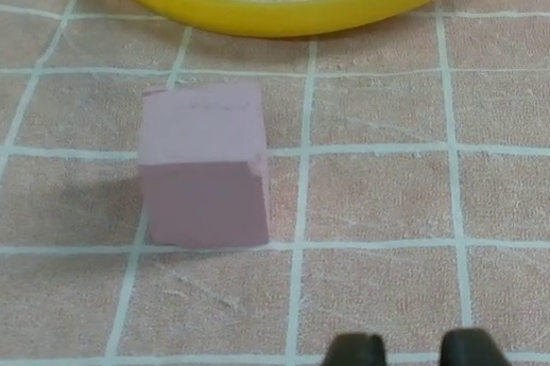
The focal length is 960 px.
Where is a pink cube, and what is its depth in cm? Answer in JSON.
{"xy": [205, 144], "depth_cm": 26.6}
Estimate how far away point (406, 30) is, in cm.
36.3
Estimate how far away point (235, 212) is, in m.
0.275
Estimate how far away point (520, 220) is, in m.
0.293
